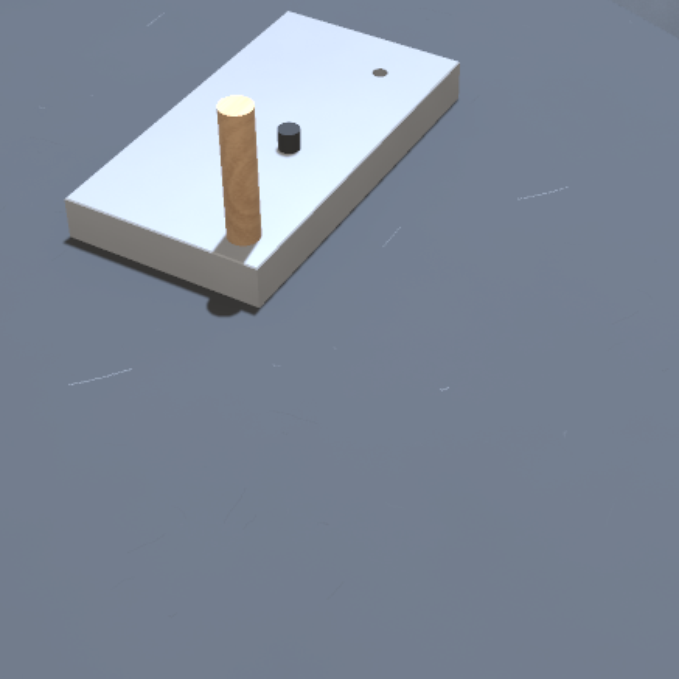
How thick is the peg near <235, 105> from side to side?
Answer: 1 centimetre.
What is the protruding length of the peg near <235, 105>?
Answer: 5 centimetres.
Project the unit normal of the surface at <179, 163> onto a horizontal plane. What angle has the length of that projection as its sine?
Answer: 0 deg.
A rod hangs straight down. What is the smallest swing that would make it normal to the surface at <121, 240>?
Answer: 90 deg.
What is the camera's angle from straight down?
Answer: 48 deg.
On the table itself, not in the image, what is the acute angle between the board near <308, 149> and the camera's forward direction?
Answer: 31 deg.
